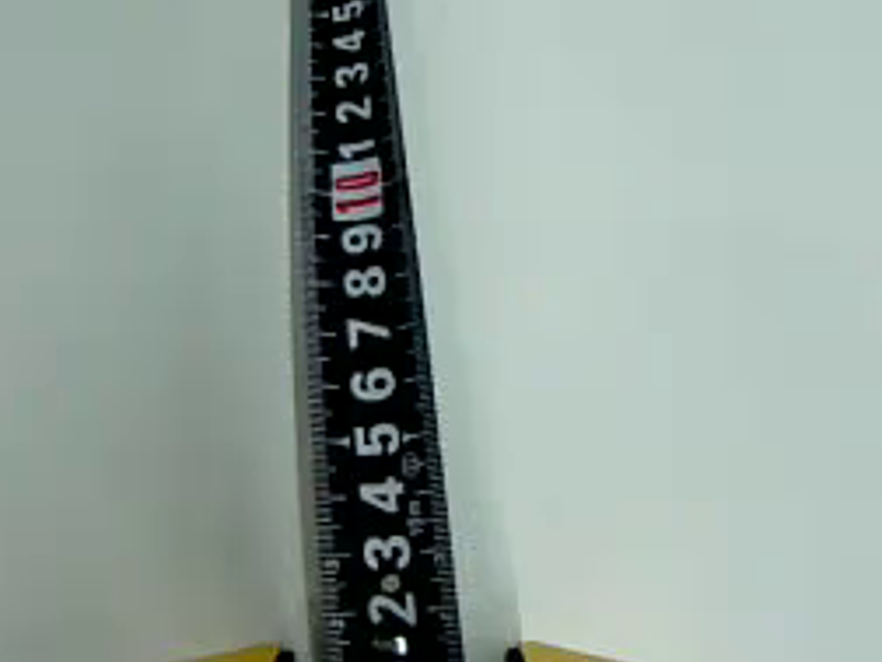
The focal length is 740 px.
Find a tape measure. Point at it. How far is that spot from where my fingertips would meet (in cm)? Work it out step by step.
Where the fingertips would meet: at (426, 641), depth ≈ 12.5 cm
Tape measure: at (386, 611), depth ≈ 11.6 cm
Ahead = object depth - fingertip depth = 11.6 - 12.5 = -0.9 cm
Right of the fingertips ≈ -0.7 cm
Down from the fingertips ≈ -1.0 cm
Distance = √(ahead² + right² + down²) = √((-0.9)² + (-0.7)² + (-1.0)²) = 1.5 cm
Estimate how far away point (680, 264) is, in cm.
15.5
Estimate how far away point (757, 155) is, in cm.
16.6
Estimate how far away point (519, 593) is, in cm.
13.1
